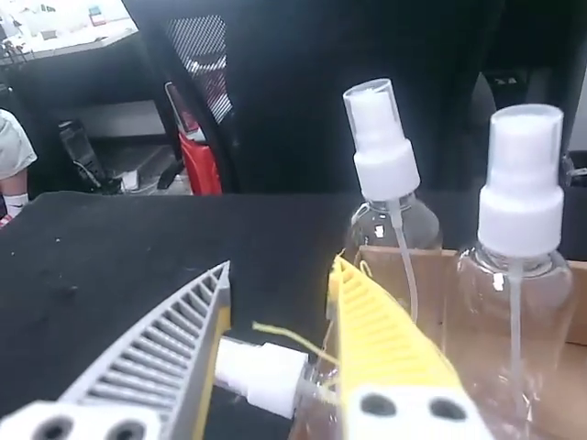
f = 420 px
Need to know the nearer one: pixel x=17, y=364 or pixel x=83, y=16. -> pixel x=17, y=364
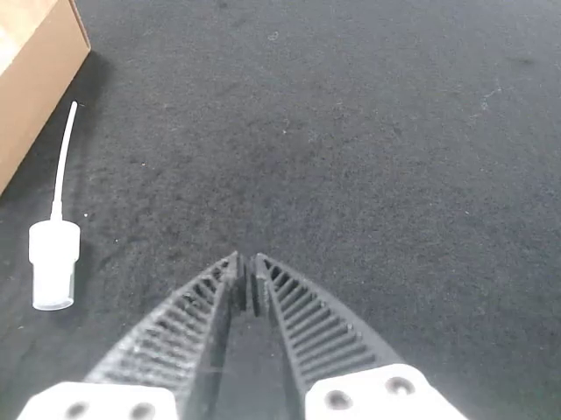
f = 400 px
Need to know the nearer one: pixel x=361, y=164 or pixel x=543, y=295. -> pixel x=543, y=295
